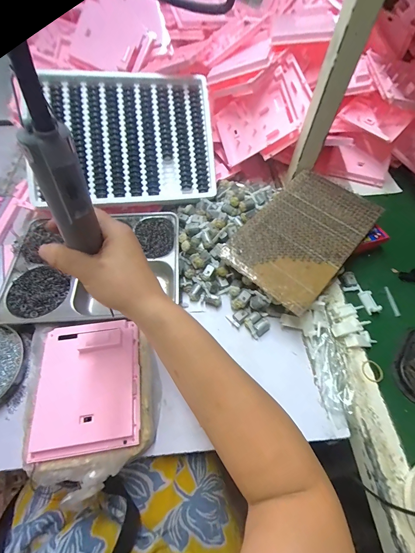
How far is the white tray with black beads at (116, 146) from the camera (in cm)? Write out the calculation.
Endpoints: (51, 111), (210, 111)
True size ≈ 30.5 cm
Apparent size = 210 - 51 = 159 px
Focal length ≈ 270 px
Distance = focal length × true size / apparent size = 270 × 30.5 / 159 = 51.8 cm
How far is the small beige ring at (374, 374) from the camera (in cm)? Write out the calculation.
Endpoints: (372, 360), (372, 382)
True size ≈ 3.3 cm
Apparent size = 382 - 360 = 22 px
Distance = focal length × true size / apparent size = 270 × 3.3 / 22 = 40.5 cm
